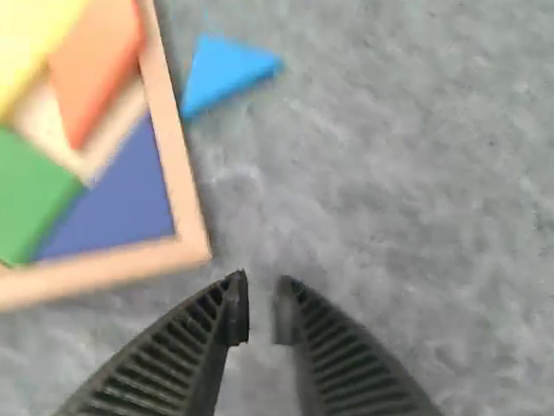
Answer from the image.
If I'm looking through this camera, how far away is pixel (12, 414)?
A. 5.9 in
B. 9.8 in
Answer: A
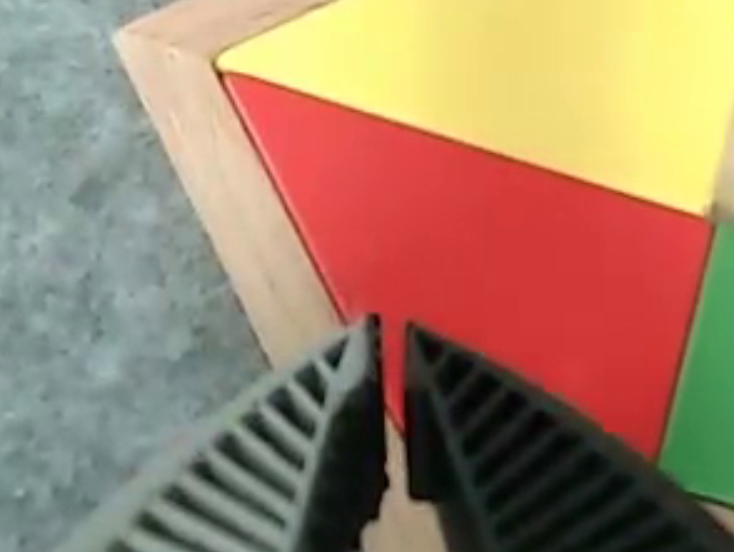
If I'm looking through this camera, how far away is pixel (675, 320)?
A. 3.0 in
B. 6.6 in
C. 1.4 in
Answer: B
